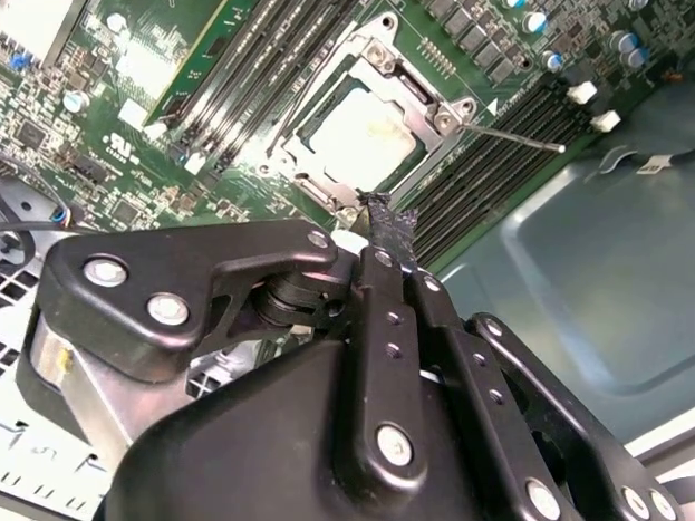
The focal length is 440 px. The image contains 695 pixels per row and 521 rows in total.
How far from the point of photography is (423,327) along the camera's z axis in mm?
108

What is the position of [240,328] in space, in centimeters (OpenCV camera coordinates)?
(-2.5, 1.6, 10.3)

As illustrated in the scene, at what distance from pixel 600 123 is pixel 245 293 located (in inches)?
7.57

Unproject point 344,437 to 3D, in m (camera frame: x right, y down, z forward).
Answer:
(0.000, 0.026, 0.064)

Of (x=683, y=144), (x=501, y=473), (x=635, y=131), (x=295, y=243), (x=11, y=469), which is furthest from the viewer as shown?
(x=11, y=469)

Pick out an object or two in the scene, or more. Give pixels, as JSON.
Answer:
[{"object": "thin locking lever", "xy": [514, 138]}]

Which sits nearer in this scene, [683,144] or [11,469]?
[683,144]

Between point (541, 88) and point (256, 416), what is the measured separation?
0.686ft

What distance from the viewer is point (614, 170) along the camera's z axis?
21.3 cm

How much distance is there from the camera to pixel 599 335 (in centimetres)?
16.7

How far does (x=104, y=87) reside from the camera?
0.706 feet

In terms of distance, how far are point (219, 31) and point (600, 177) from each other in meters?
0.190

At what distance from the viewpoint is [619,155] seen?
0.691ft

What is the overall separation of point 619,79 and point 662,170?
0.178 feet

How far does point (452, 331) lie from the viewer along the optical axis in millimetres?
100

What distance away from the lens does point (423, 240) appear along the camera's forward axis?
257 mm

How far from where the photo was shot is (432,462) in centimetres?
7.1

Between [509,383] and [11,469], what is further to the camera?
[11,469]
